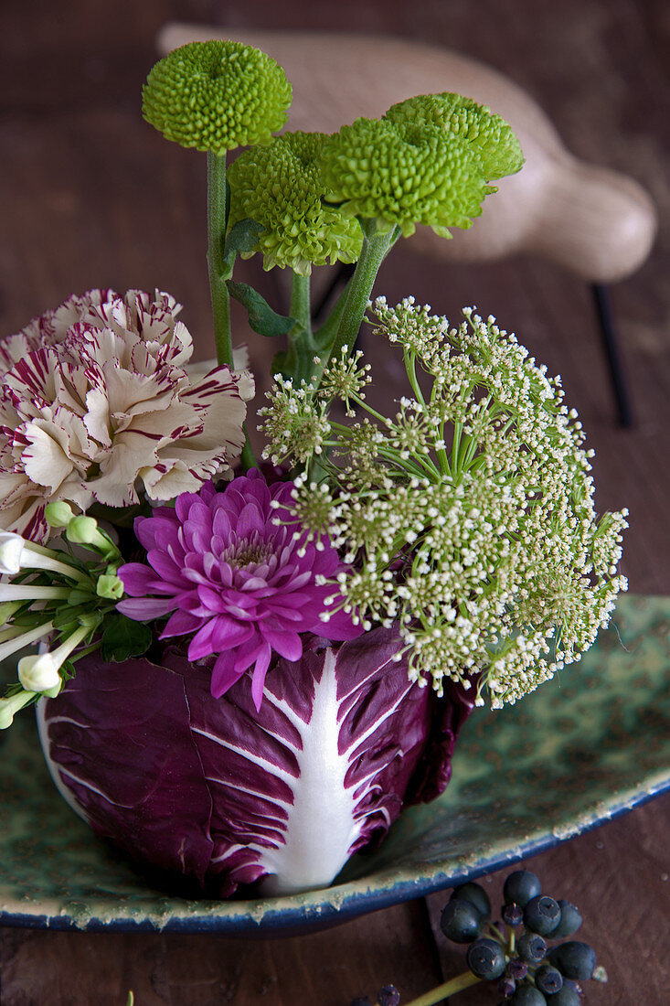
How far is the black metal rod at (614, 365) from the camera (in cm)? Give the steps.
Opposite edges: (597, 283), (627, 429)
Real size ≈ 6.0 cm
Apparent size = √((627 − 597)² + (429 − 283)²) = 149 px
Focal length ≈ 2590 px
Depth = focal length × real size / apparent size = 2590 × 6.0 / 149 = 104.3 cm
